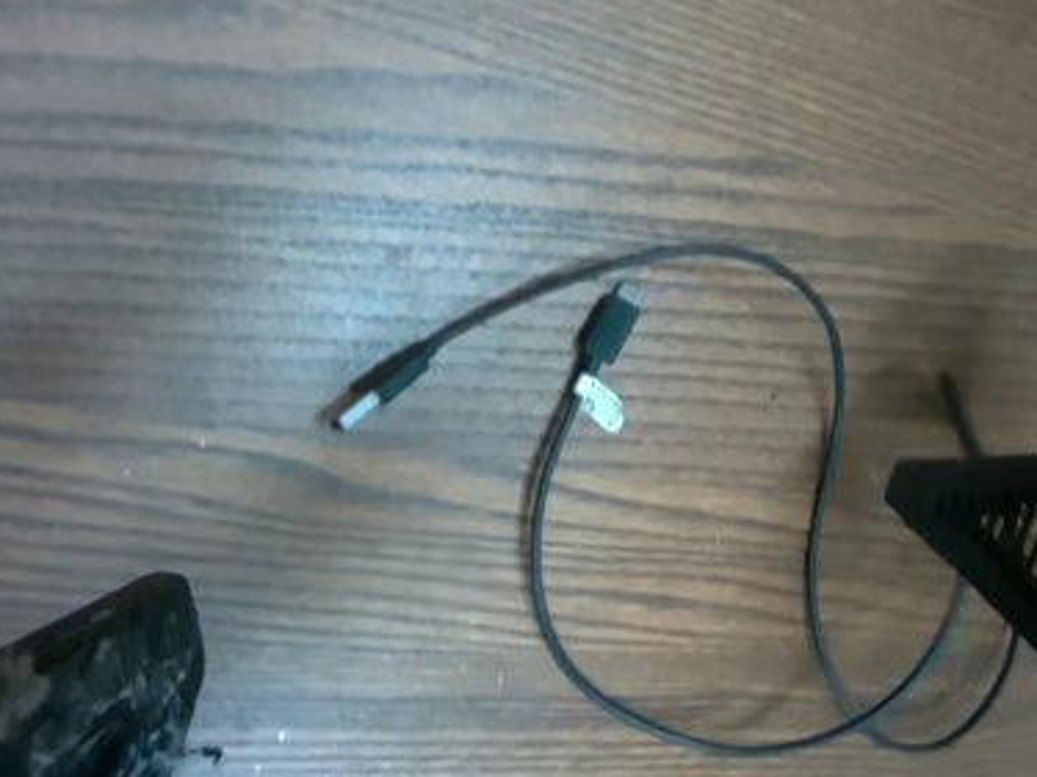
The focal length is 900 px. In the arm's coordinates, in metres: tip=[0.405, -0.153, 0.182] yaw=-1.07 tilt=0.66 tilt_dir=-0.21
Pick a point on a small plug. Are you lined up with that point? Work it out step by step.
Small plug: at (405, 366)
Where the gripper would land if it went straight down: (355, 437)
Offset right in the picture ≈ 0.014 m
Offset up in the picture ≈ 0.021 m
Picture right, in the arm's axes = (cos(yaw), sin(yaw)) = (cos(-1.07), sin(-1.07)) = (0.480, -0.877)
Picture up, in the arm's axes = (-sin(yaw), cos(yaw)) = (0.877, 0.480)
Move = offset right × picture right + offset up × picture up = 0.014 × (0.480, -0.877) + 0.021 × (0.877, 0.480) = (0.025, -0.002) m
New position = tip + move = (0.405, -0.153) + (0.025, -0.002) = (0.430, -0.155) m
Distance to move = √(0.025² + (-0.002)²) = 0.025 m
Lined up (within 0.02 m)? 0.025 ≥ 0.02, so no
